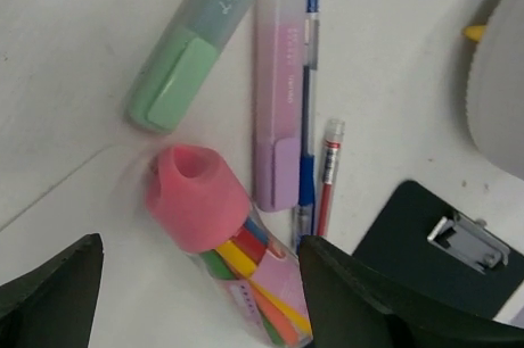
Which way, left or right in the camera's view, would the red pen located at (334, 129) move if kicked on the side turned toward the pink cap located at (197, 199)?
right

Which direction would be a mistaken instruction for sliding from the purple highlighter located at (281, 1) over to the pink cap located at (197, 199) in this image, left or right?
right

